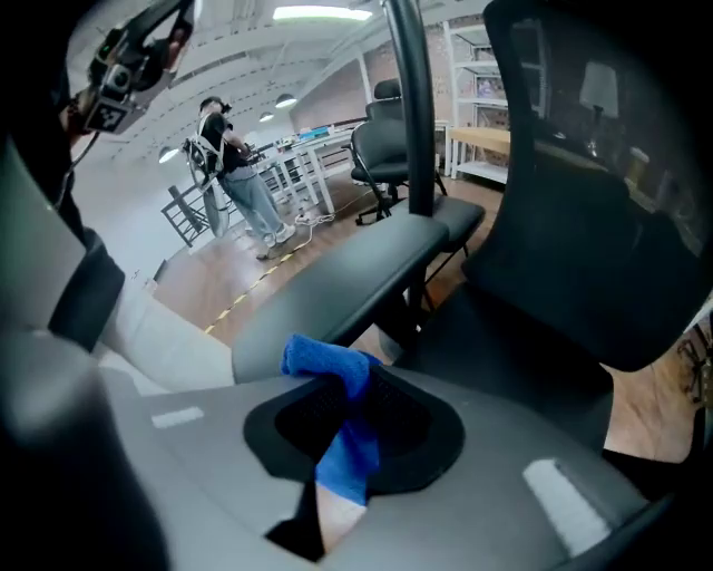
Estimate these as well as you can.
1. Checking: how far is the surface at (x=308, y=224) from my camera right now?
around 175.5 centimeters
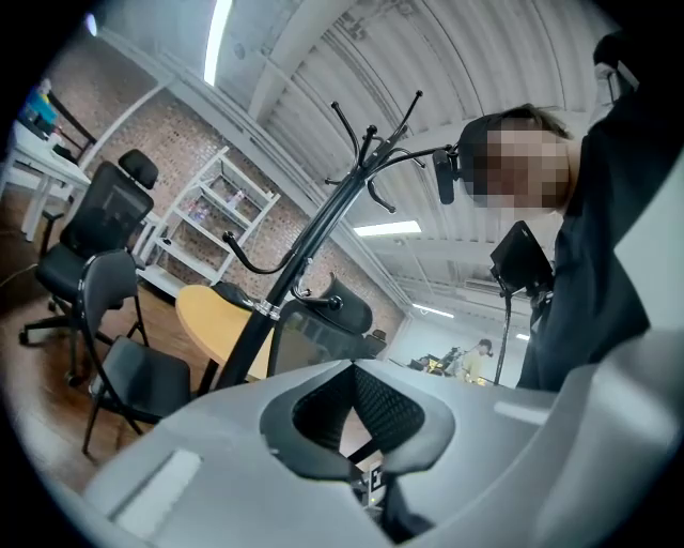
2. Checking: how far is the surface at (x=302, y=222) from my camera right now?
around 288.8 centimeters
